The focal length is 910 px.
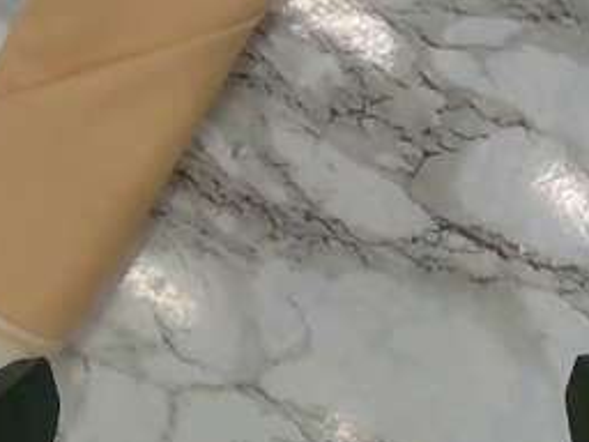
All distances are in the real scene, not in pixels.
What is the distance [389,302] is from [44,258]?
0.466 feet

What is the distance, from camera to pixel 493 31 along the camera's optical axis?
1.174 feet

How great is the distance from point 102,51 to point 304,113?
0.084 meters

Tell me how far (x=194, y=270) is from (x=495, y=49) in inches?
6.05

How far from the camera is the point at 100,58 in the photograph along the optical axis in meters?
0.367

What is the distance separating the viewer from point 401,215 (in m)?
0.368

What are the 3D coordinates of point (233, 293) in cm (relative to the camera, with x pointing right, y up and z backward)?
(-2.5, -3.1, -38.3)

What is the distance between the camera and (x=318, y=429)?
0.380 m

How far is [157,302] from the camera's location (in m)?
0.390

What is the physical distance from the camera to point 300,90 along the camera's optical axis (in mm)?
373

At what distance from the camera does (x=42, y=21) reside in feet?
1.225

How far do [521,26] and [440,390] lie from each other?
0.150m

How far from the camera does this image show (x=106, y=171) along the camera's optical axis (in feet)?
1.210

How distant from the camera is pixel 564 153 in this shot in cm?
35.5

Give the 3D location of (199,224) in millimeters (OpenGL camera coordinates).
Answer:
(-40, -2, -384)

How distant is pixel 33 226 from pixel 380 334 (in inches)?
5.85

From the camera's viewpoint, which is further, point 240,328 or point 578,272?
point 240,328

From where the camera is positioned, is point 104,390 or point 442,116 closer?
point 442,116

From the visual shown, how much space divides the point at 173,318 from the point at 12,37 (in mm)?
133

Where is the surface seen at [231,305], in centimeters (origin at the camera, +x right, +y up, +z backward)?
(-2.6, -3.6, -38.4)
